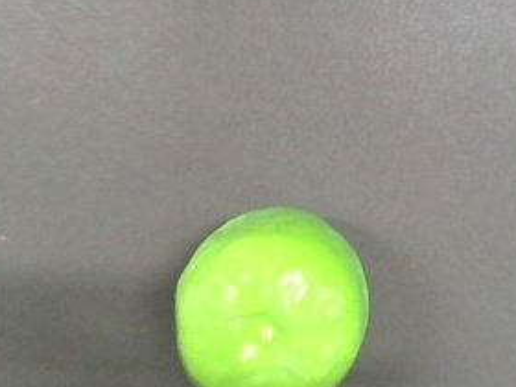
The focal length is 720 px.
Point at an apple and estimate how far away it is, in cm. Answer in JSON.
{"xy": [273, 310], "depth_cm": 24.4}
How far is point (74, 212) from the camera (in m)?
0.316
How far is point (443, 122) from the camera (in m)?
0.308
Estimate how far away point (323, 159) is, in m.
0.311
